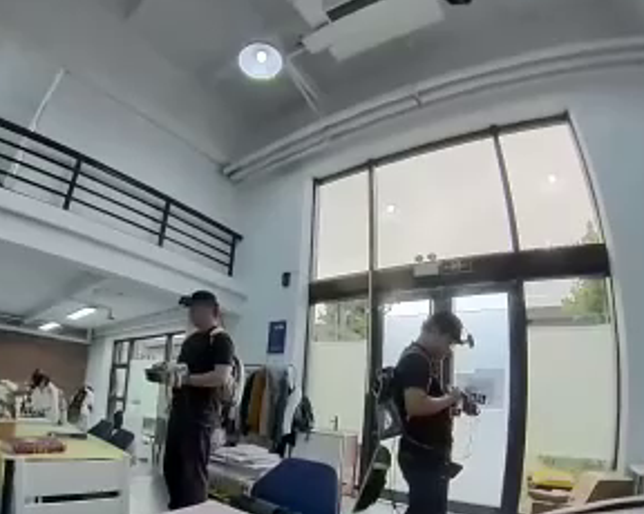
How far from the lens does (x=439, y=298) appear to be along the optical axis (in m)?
3.872

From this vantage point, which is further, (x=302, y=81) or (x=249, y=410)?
(x=302, y=81)

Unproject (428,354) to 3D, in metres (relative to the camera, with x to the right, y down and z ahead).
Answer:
(0.590, 0.502, 1.782)

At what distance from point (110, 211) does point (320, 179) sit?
3.071 metres

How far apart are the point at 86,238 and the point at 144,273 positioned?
31.76 inches

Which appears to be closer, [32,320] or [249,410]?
[249,410]

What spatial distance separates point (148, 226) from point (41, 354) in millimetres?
4462

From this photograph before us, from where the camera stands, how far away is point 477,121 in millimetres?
4282

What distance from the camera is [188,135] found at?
16.541 ft

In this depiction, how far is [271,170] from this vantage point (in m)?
5.746

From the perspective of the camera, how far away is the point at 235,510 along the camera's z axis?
0.742 meters

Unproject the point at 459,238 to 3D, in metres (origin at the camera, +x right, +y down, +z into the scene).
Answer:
(1.587, -0.265, 4.000)

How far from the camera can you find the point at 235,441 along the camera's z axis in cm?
342.9

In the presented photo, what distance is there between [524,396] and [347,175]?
3.726 meters

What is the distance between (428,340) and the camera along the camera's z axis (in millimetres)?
1835

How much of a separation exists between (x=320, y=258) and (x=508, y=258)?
2399 millimetres

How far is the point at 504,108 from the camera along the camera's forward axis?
4024 millimetres

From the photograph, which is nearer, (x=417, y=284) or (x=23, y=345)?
(x=417, y=284)

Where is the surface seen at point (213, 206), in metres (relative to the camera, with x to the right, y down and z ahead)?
(-1.658, -0.836, 5.263)

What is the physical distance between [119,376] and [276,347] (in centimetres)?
378.7

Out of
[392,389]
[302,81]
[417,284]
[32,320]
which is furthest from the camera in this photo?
[32,320]

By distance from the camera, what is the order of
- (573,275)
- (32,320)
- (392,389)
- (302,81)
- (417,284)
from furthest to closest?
(32,320) > (302,81) > (417,284) > (573,275) > (392,389)

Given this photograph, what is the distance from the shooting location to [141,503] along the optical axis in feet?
8.815
